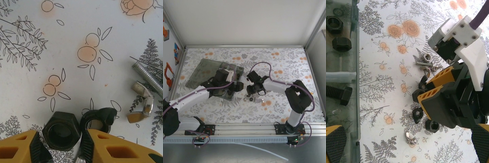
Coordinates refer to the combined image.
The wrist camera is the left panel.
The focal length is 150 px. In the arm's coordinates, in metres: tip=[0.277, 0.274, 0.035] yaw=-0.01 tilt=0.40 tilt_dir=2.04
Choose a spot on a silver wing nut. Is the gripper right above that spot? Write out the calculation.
Silver wing nut: at (148, 103)
Going straight down, the gripper lands at: (66, 125)
Gap right in the picture ≈ 0.051 m
Gap up in the picture ≈ 0.021 m
Picture right, in the arm's axes = (cos(yaw), sin(yaw)) = (cos(-0.01), sin(-0.01)) = (1.000, -0.010)
Picture up, in the arm's axes = (-sin(yaw), cos(yaw)) = (0.010, 1.000)
Move = gap right × picture right + gap up × picture up = 0.051 × (1.000, -0.010) + 0.021 × (0.010, 1.000) = (0.051, 0.020) m
Goal = tip + move = (0.277, 0.274) + (0.051, 0.020) = (0.328, 0.294) m
Distance to move = √(0.051² + 0.020²) = 0.055 m
Lined up (within 0.02 m)? 0.055 ≥ 0.02, so no
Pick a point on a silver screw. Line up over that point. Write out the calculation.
Silver screw: at (156, 85)
Going straight down, the gripper lands at: (66, 125)
Gap right in the picture ≈ 0.057 m
Gap up in the picture ≈ 0.031 m
Picture right, in the arm's axes = (cos(yaw), sin(yaw)) = (cos(-0.01), sin(-0.01)) = (1.000, -0.010)
Picture up, in the arm's axes = (-sin(yaw), cos(yaw)) = (0.010, 1.000)
Move = gap right × picture right + gap up × picture up = 0.057 × (1.000, -0.010) + 0.031 × (0.010, 1.000) = (0.057, 0.030) m
Goal = tip + move = (0.277, 0.274) + (0.057, 0.030) = (0.334, 0.304) m
Distance to move = √(0.057² + 0.030²) = 0.064 m
Lined up already (within 0.02 m)? 0.064 ≥ 0.02, so no
